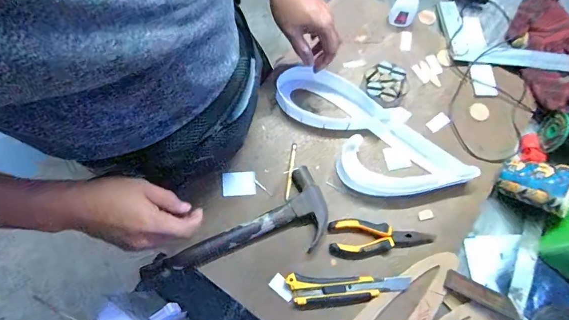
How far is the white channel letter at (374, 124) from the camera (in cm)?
59.6
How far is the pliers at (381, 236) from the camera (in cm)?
56.4
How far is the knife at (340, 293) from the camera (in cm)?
53.8
